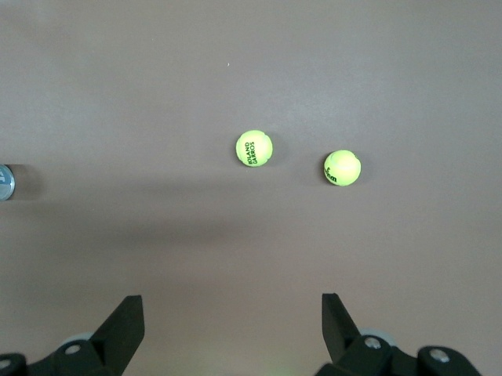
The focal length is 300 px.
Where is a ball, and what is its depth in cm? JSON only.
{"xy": [253, 148], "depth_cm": 54.9}
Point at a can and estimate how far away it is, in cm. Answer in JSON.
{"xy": [8, 183], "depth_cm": 61.4}
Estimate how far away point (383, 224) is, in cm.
62.8
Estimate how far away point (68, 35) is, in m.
0.58
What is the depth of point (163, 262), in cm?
65.2
